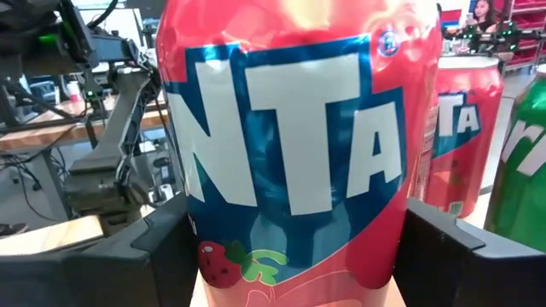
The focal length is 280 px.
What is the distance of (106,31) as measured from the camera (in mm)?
402

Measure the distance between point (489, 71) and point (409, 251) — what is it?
164 millimetres

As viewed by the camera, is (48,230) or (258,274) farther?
(48,230)

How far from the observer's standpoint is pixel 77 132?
116.9 centimetres

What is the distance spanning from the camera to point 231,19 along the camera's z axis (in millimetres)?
52

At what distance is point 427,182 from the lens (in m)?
0.205

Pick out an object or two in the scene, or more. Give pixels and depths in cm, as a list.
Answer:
- like red can (465,136): 18.8 cm

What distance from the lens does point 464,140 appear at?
0.622 ft

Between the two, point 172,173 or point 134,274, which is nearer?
point 134,274

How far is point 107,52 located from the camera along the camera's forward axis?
39.7 cm

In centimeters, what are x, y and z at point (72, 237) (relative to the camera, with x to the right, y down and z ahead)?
(-35.0, 15.3, 48.4)

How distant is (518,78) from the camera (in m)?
4.559

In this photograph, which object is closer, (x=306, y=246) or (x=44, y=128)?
(x=306, y=246)

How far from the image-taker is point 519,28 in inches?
112.68

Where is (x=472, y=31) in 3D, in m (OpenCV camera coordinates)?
(2.095, -1.247, 2.850)

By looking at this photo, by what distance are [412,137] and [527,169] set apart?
4.98 inches

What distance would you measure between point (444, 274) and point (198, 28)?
0.081 m
